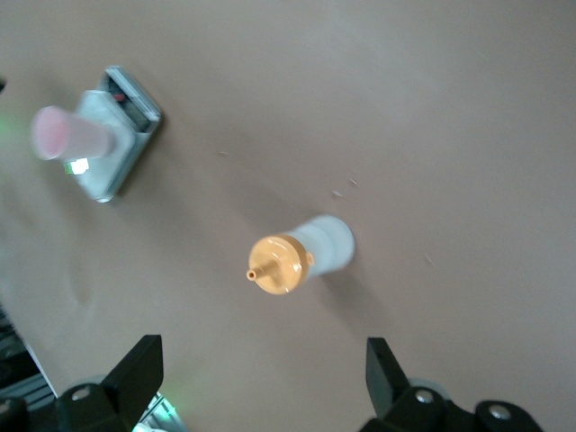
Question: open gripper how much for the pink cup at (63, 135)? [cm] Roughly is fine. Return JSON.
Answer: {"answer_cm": 6}

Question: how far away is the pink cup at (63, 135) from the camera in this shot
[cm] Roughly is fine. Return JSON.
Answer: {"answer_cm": 50}

